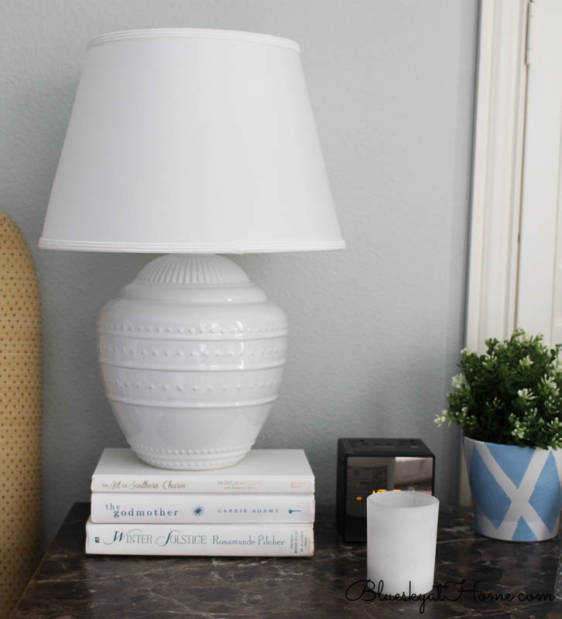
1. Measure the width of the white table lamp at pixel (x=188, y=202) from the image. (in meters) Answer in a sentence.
From the image, the width of the white table lamp at pixel (x=188, y=202) is estimated at 0.29 meters.
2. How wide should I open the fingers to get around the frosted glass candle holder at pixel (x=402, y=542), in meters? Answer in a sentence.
The frosted glass candle holder at pixel (x=402, y=542) measures 0.07 meters across.
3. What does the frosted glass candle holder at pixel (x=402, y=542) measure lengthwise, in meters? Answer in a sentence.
The span of the frosted glass candle holder at pixel (x=402, y=542) along its longest direction is 0.10 meters.
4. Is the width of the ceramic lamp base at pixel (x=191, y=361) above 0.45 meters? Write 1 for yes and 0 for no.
0
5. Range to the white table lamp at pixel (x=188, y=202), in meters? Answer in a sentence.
Seen from the camera, the white table lamp at pixel (x=188, y=202) lies at a depth of 1.17 meters.
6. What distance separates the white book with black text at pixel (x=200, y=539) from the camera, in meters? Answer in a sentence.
From the look of it, the white book with black text at pixel (x=200, y=539) is 1.28 meters from the camera.
